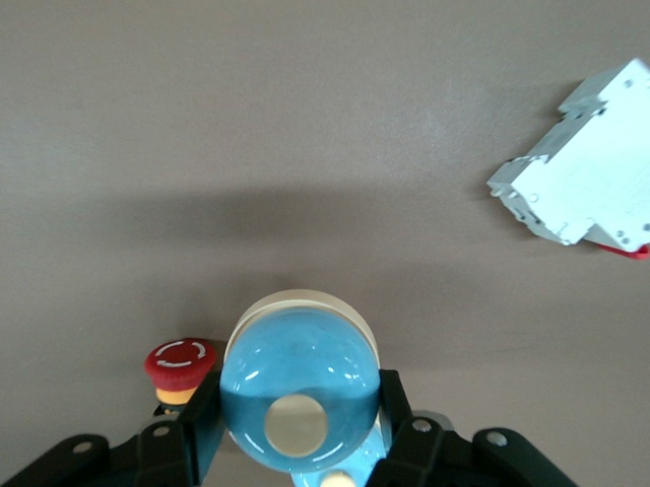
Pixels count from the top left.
Prompt: A person stands opposite the camera, facing it. Is 'reach left from the red button near 177,365' the right advice for getting the white breaker?
Response: Yes.

Prompt: If the aim is to nudge the white breaker so it ends up nearer the red button near 177,365, should the gripper contact the white breaker on its right or left side from the camera's perspective?
Response: Right.

